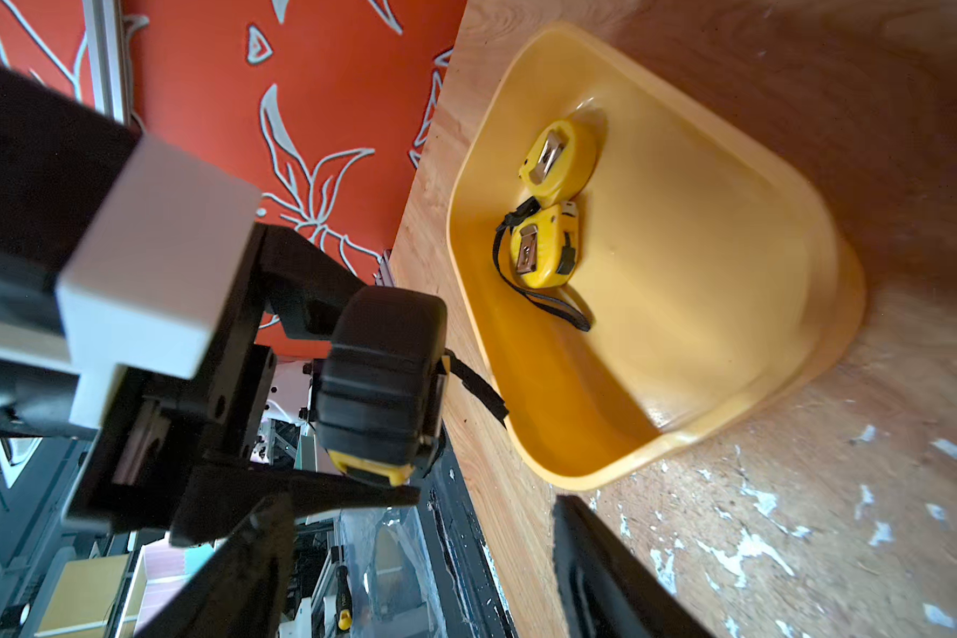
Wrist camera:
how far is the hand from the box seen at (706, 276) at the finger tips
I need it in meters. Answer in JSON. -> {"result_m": 0.182}
